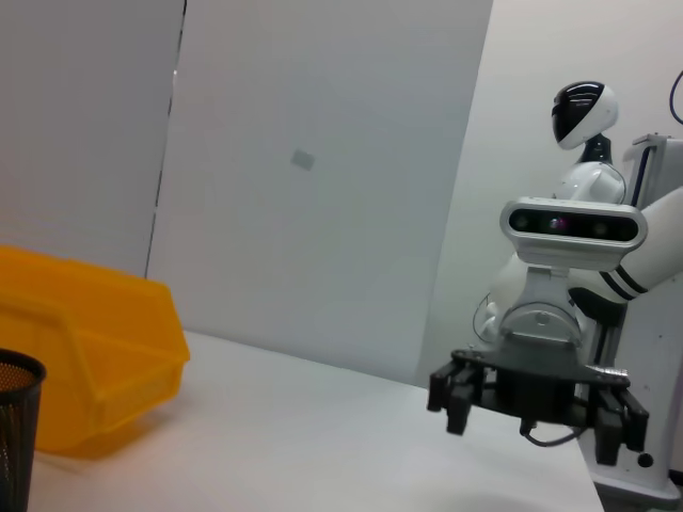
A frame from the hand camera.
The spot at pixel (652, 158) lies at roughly 1.97 m from the camera.
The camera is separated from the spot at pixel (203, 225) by 0.90 m.
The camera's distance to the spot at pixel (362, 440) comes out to 0.62 m.
